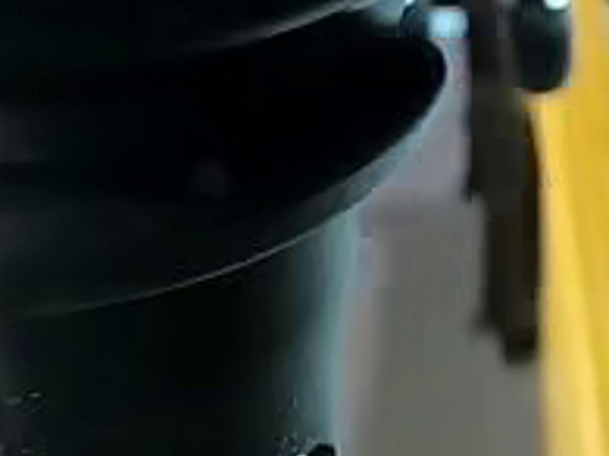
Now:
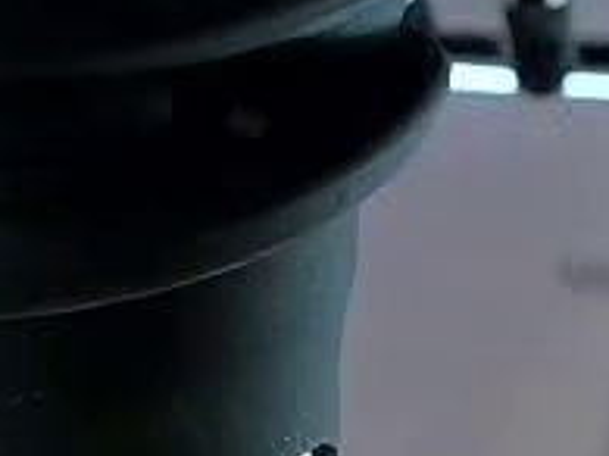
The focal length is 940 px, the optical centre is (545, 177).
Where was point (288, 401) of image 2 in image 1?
on the gripper
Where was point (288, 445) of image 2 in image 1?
on the gripper
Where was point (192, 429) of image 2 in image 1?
on the gripper
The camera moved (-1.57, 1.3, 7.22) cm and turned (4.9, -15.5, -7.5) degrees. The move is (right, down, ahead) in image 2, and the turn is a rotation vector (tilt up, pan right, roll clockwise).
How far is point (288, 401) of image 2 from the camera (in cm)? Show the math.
Same point in image 1: it moves with the camera, so can't triangulate
Depth by eye ≈ 7.9 cm
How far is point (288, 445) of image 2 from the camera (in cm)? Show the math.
Same point in image 1: it moves with the camera, so can't triangulate
Depth by eye ≈ 8.1 cm
